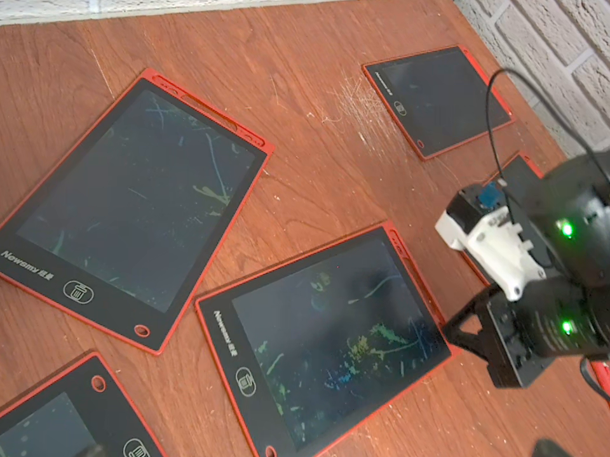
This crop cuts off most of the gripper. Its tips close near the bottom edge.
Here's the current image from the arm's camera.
Along the line the hand is pointing, how far ahead of the fingertips does the tablet @ (x=109, y=240) lie? A rough figure will do. Don't use digits. twenty-three centimetres
does the gripper need to shift right to line up with the tablet @ (x=109, y=240)
Answer yes or no. no
